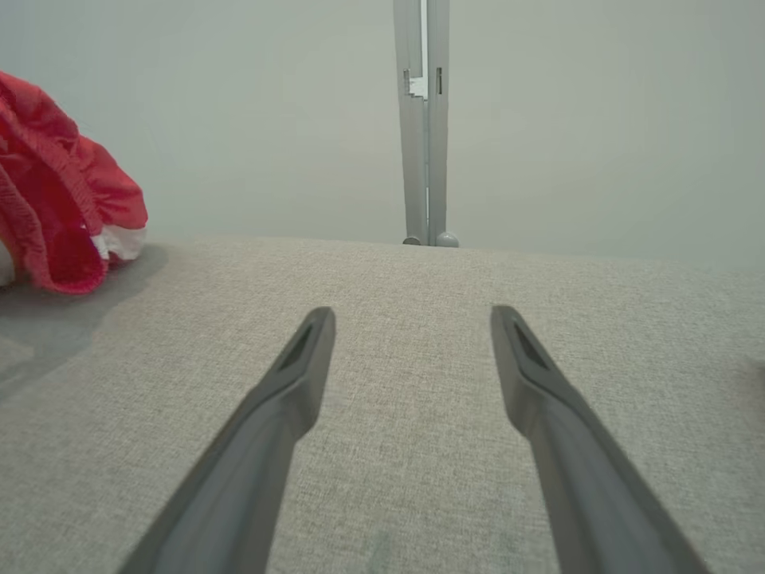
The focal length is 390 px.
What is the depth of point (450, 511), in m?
0.161
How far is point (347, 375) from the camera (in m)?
0.227
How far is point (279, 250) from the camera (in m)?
0.396
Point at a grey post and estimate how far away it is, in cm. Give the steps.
Location: (415, 119)
Edges: (400, 124), (448, 123)
Apparent size = √((448 − 400)² + (124 − 123)²) = 48 px
True size ≈ 7.5 cm
Depth = focal length × true size ÷ apparent size = 390 × 7.5 ÷ 48 = 60.9 cm
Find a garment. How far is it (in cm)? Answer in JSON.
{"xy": [8, 184], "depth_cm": 26.8}
